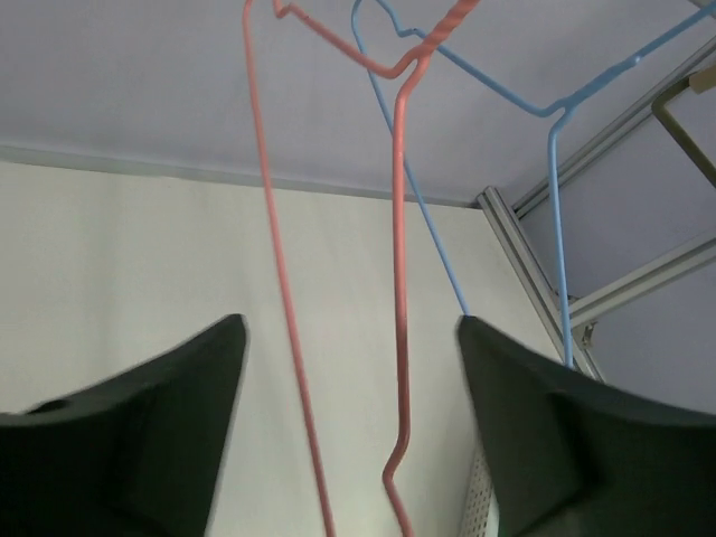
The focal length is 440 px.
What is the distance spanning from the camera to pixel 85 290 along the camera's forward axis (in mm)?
469

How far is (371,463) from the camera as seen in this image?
1.701 feet

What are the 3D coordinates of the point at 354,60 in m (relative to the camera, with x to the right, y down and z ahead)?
(-0.007, -0.266, 0.546)

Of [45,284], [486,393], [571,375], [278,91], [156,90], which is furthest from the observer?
[278,91]

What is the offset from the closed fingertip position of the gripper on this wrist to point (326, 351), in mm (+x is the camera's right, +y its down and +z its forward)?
(-42, 84, 419)

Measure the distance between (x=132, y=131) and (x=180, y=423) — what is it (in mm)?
566

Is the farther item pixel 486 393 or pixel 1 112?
pixel 1 112

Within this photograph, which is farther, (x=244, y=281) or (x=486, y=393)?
(x=244, y=281)

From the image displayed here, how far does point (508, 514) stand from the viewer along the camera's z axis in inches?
4.11

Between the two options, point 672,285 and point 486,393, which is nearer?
point 486,393

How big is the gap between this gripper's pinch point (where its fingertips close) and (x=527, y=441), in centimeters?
7.0

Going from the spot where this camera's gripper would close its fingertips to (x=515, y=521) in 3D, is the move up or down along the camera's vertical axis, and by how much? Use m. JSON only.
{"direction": "down", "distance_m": 0.038}

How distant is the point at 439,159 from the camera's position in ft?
2.56

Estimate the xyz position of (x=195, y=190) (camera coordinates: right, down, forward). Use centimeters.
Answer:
(-22.9, -11.4, 60.5)

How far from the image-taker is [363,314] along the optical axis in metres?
0.63

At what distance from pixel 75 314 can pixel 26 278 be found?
0.06 m

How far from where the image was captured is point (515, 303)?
2.678 ft

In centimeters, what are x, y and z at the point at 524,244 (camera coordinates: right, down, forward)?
(33.2, -5.7, 87.9)

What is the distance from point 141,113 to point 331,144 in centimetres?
26.7

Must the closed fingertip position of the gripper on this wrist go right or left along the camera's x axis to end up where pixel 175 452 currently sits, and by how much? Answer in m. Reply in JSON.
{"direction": "left", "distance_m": 0.037}

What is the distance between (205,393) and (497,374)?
0.244 ft

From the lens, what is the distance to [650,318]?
2.487 feet

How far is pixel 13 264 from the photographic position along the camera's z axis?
1.476ft

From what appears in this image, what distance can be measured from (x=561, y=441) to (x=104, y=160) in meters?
0.64

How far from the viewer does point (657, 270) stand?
26.16 inches

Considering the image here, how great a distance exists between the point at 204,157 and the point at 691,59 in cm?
79.9

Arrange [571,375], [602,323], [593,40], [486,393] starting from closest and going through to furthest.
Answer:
[571,375] → [486,393] → [593,40] → [602,323]
